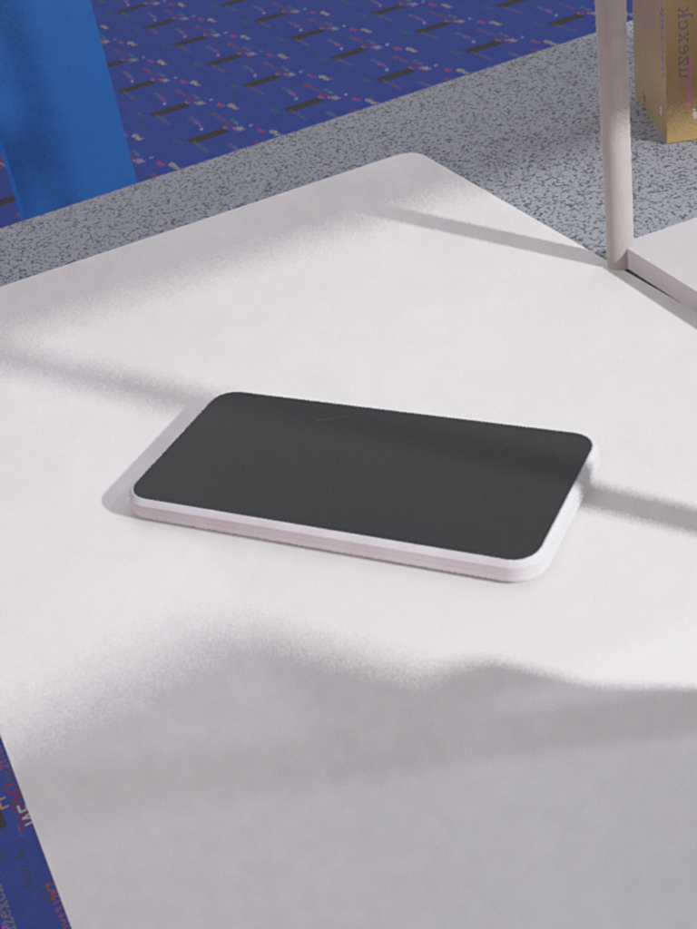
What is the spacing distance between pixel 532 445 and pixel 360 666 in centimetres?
10.4

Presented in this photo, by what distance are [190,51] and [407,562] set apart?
2949 mm

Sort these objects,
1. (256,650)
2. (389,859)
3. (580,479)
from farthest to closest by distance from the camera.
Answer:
(580,479) > (256,650) > (389,859)

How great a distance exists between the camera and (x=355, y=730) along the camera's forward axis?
1.144 ft

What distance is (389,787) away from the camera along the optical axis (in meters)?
0.331

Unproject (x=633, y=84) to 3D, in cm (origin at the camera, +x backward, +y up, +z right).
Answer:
(-70.9, 20.4, 15.3)

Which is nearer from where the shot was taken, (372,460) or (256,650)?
(256,650)

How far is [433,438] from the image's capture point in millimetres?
441

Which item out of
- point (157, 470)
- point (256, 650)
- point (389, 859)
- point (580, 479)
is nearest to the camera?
point (389, 859)

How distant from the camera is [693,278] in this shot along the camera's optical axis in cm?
50.3

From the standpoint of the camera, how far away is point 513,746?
336 millimetres

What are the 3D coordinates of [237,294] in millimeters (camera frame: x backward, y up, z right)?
(-571, 73, -48)

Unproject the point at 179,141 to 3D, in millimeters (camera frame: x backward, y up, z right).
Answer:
(-2642, 644, -338)

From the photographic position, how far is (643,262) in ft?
1.715

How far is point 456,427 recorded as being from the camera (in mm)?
445

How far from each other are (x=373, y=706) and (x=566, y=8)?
2876mm

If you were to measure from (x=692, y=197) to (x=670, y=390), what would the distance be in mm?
162

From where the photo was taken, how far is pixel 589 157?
0.639 m

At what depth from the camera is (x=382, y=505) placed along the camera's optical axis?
415 mm

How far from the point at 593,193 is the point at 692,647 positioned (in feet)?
0.996

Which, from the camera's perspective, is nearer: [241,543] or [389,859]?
[389,859]

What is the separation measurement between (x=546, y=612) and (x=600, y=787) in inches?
2.57
